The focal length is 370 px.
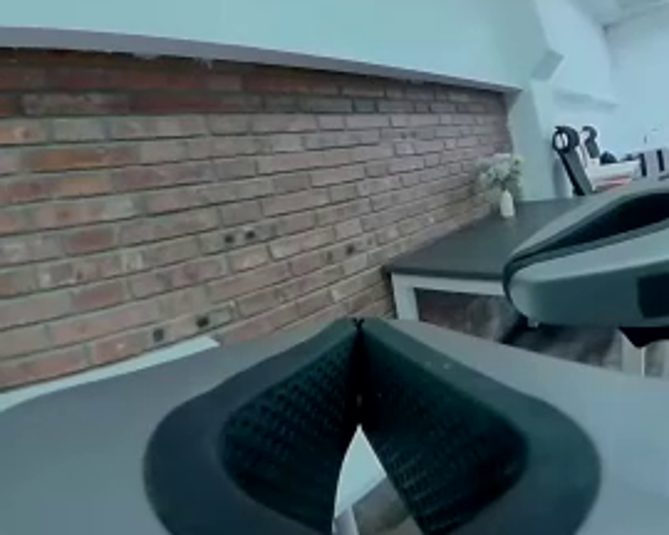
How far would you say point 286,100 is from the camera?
106.4cm

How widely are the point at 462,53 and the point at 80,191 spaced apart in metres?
1.647

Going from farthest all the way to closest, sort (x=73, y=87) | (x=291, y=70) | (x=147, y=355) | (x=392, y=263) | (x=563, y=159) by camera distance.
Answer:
(x=563, y=159) > (x=392, y=263) > (x=291, y=70) > (x=147, y=355) > (x=73, y=87)

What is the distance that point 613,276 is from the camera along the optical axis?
124mm

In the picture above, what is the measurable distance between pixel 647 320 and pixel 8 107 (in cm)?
99.9

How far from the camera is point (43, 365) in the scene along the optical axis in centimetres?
71.5

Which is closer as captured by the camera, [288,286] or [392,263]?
[288,286]

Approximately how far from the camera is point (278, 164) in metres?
1.062

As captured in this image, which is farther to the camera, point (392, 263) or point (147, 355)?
point (392, 263)

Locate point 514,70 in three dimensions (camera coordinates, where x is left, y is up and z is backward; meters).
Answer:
(-1.137, 1.163, -1.930)

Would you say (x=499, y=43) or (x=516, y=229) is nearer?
(x=516, y=229)

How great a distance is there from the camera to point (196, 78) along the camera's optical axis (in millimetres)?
872

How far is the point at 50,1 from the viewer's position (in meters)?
0.506

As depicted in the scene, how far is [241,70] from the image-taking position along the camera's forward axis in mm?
955

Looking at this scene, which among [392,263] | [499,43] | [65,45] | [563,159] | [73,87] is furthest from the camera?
[563,159]

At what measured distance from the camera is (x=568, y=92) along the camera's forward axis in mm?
2629

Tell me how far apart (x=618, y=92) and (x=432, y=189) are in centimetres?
520.7

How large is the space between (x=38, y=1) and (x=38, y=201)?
0.411 m

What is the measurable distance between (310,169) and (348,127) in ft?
0.787

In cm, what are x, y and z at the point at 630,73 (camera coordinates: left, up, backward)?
(-450.4, 257.8, -410.1)

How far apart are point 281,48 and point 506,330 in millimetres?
1829

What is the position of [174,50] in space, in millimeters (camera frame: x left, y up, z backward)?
(399, 495, -753)

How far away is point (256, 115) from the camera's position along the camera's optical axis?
100.0cm
